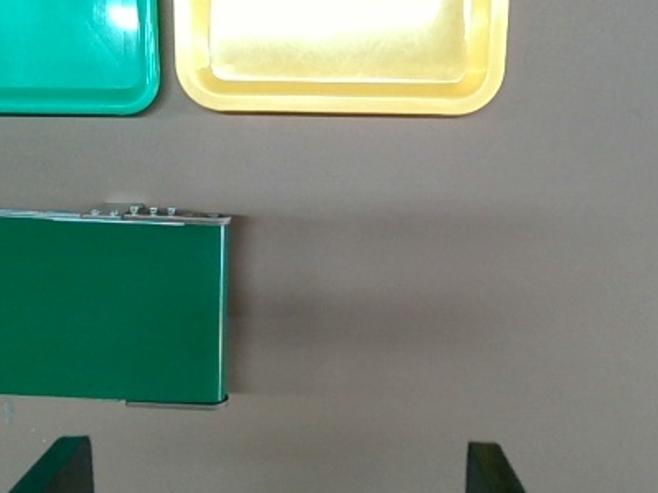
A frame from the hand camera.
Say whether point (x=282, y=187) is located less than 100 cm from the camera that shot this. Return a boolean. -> True
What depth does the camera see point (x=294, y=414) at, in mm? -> That's 599 mm.
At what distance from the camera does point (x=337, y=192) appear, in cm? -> Point (x=337, y=192) sits about 55.3 cm away.
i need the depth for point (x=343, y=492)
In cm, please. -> Maybe 61.7 cm.
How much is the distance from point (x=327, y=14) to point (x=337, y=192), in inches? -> It's about 5.9 in.
